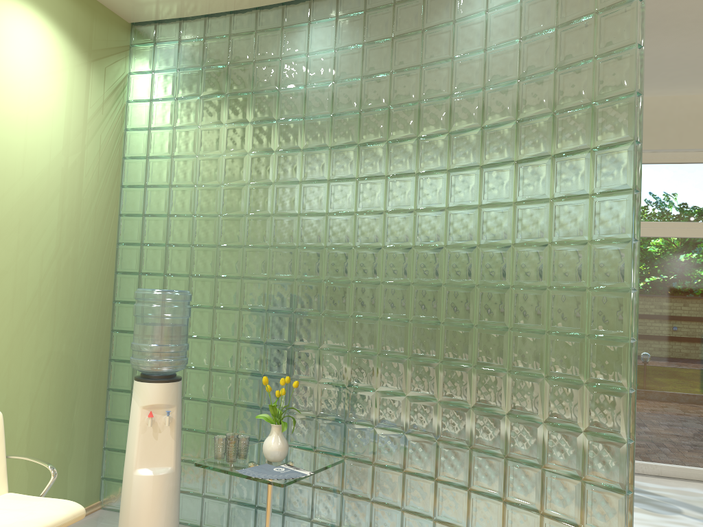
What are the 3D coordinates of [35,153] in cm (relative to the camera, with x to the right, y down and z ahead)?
(-181, -63, 349)

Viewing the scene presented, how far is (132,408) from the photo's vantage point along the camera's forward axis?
326 cm

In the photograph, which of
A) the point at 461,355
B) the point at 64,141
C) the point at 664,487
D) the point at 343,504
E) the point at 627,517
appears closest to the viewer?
the point at 627,517

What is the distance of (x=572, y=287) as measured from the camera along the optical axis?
264 cm

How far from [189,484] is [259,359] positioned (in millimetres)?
956

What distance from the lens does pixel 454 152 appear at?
317 centimetres

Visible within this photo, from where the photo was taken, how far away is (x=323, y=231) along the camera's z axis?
143 inches

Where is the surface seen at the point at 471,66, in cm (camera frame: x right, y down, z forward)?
(62, -102, 314)

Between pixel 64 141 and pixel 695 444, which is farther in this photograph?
pixel 695 444

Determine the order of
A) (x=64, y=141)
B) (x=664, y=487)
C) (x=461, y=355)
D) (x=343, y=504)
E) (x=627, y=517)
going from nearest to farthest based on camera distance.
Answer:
(x=627, y=517) < (x=461, y=355) < (x=343, y=504) < (x=64, y=141) < (x=664, y=487)

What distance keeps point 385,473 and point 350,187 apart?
63.6 inches

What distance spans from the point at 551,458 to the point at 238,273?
84.7 inches

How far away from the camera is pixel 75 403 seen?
3.87 metres

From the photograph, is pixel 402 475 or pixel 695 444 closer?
pixel 402 475

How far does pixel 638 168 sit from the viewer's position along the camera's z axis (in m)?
2.47

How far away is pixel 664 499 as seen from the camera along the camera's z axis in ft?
16.0

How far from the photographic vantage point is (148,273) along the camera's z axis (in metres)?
4.11

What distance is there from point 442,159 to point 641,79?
1034 mm

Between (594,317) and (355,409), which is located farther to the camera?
(355,409)

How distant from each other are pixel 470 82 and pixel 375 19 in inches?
31.4

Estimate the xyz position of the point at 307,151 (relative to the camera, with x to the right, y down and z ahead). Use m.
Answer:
(-0.27, -0.68, 3.72)

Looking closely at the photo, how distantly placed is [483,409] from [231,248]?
1.88m

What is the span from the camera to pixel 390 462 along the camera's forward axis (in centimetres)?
329
